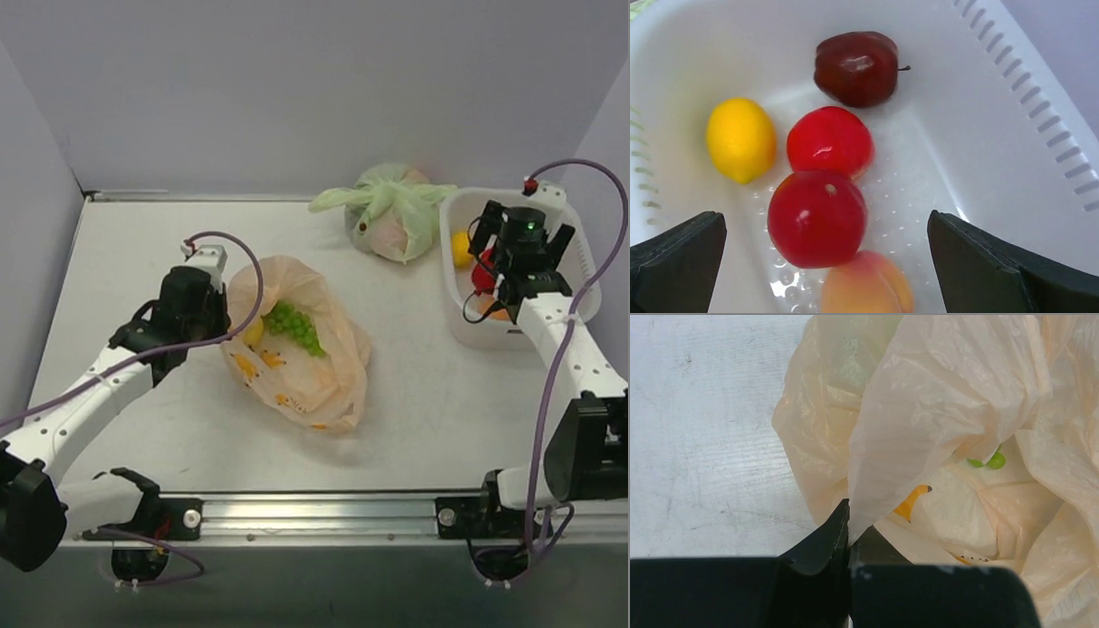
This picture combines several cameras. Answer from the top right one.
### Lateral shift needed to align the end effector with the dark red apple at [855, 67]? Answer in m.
0.030 m to the right

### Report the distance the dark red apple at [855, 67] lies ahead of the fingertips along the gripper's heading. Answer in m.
Around 0.203 m

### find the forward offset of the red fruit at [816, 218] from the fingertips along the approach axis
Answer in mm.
Around 44 mm

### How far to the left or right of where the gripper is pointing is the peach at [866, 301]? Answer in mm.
34 mm to the right

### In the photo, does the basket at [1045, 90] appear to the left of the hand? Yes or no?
No

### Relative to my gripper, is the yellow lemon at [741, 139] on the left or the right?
Left

